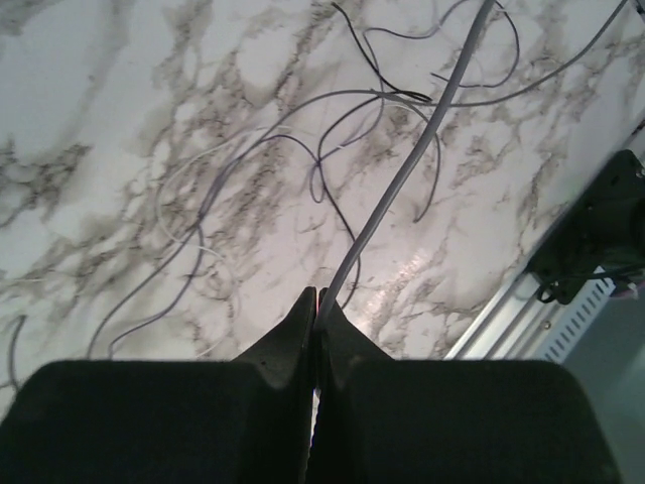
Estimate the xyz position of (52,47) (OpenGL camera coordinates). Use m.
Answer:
(-0.220, 0.160, -0.320)

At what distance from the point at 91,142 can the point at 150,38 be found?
103 millimetres

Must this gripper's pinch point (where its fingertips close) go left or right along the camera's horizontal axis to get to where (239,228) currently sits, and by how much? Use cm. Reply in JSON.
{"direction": "left", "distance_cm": 6.9}

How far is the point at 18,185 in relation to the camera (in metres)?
0.32

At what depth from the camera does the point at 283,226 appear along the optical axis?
37.1 centimetres

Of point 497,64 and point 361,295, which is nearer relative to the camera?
point 361,295

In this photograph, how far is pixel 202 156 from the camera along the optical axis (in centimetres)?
35.1

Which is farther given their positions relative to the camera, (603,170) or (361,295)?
(603,170)

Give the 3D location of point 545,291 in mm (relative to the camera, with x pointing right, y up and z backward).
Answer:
(255, -55, -448)

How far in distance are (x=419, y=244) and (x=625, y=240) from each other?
0.705 ft

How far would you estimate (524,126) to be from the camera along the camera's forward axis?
1.434 ft

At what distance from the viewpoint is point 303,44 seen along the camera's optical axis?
0.37 meters

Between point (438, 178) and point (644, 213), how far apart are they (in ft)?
0.66

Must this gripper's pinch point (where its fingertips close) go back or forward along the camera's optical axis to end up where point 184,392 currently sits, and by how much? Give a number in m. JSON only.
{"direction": "back", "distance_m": 0.118}

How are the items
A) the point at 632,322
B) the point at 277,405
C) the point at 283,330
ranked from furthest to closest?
the point at 632,322 > the point at 283,330 > the point at 277,405

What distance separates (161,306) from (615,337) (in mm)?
521

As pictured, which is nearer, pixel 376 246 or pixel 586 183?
pixel 376 246

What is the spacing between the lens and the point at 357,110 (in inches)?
15.25

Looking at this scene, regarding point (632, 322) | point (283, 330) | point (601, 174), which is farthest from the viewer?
point (632, 322)

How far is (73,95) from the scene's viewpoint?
12.75 inches

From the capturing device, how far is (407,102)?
401 millimetres

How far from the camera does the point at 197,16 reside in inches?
13.68

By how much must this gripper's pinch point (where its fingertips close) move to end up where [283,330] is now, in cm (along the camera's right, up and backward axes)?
(-0.3, -0.4, 5.0)

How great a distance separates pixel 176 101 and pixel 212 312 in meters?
0.19

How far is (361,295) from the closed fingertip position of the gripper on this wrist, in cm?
24.9

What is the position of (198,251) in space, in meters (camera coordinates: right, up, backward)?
(-0.111, -0.007, -0.352)
